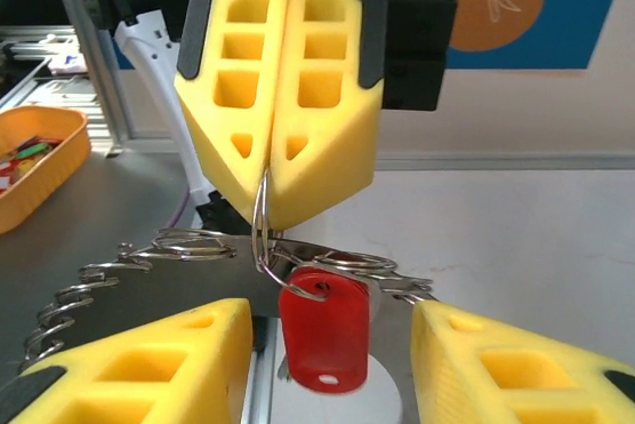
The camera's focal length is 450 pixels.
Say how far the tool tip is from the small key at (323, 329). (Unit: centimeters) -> 1.2
